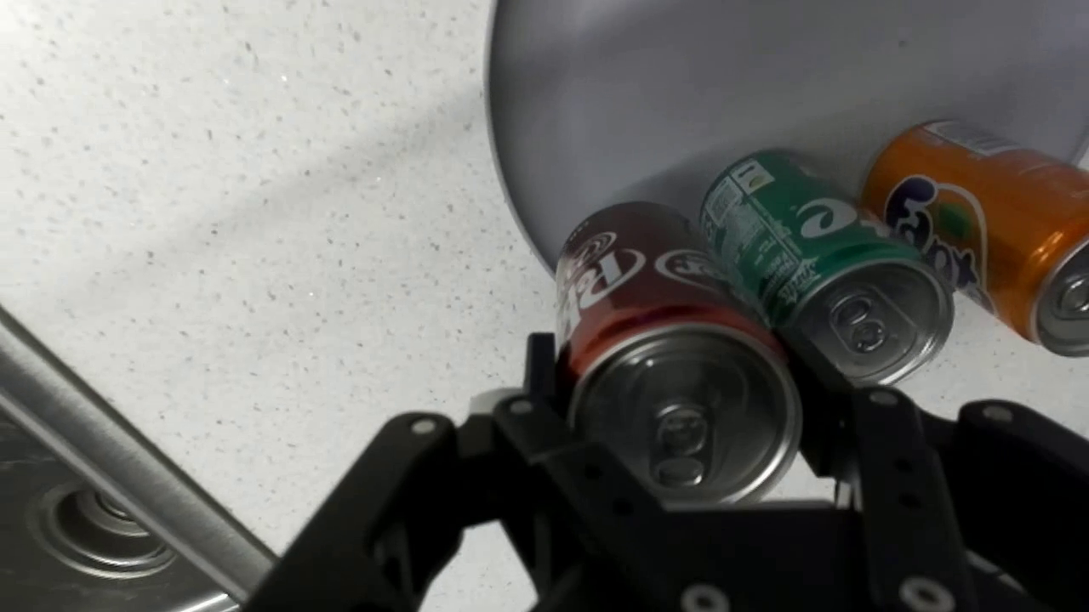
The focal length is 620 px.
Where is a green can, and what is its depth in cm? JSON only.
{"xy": [840, 283], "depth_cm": 19.2}
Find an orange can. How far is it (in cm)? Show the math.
Pixel: (977, 198)
Endpoints: (964, 291), (1036, 151)
Apparent size = sqrt((1036 - 964)^2 + (291 - 151)^2) = 157 px
Physical size: about 5.6 cm
Distance = focal length * physical size / apparent size = 620 * 5.6 / 157 = 22.1 cm
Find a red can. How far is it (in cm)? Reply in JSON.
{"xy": [675, 375], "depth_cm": 14.3}
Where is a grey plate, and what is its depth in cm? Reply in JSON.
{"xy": [644, 87], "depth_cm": 25.6}
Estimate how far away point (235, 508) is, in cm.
35.1
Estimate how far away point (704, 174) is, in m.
0.276
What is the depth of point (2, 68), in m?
0.235
